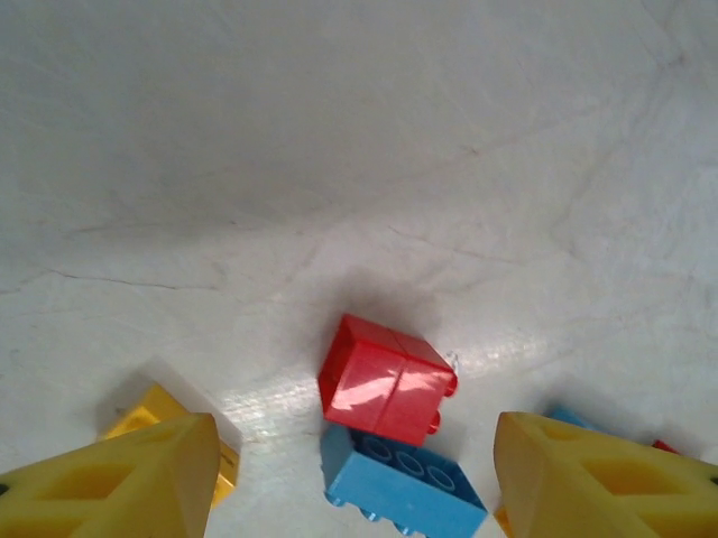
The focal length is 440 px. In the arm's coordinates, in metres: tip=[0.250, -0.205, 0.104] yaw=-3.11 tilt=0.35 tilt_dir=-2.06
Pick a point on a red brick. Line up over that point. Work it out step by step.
Red brick: pixel (387, 378)
Where the gripper would land: (314, 326)
Offset right in the image ≈ 0.022 m
Offset up in the image ≈ -0.011 m
Image right, in the arm's axes = (cos(yaw), sin(yaw)) = (cos(-3.11), sin(-3.11)) = (-1.000, -0.032)
Image up, in the arm's axes = (-sin(yaw), cos(yaw)) = (0.032, -1.000)
Move = offset right × image right + offset up × image up = 0.022 × (-1.000, -0.032) + (-0.011) × (0.032, -1.000) = (-0.022, 0.010) m
Goal = tip + move = (0.250, -0.205) + (-0.022, 0.010) = (0.228, -0.195) m
Length of the move = √((-0.022)² + 0.010²) = 0.024 m
Lined up before the move (within 0.02 m)? 0.024 ≥ 0.02, so no
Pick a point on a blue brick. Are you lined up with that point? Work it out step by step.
Blue brick: pixel (404, 488)
Where the gripper would land: (314, 326)
Offset right in the image ≈ 0.029 m
Offset up in the image ≈ -0.056 m
Image right, in the arm's axes = (cos(yaw), sin(yaw)) = (cos(-3.11), sin(-3.11)) = (-1.000, -0.032)
Image up, in the arm's axes = (-sin(yaw), cos(yaw)) = (0.032, -1.000)
Move = offset right × image right + offset up × image up = 0.029 × (-1.000, -0.032) + (-0.056) × (0.032, -1.000) = (-0.031, 0.055) m
Goal = tip + move = (0.250, -0.205) + (-0.031, 0.055) = (0.219, -0.150) m
Length of the move = √((-0.031)² + 0.055²) = 0.063 m
Lined up (within 0.02 m)? 0.063 ≥ 0.02, so no
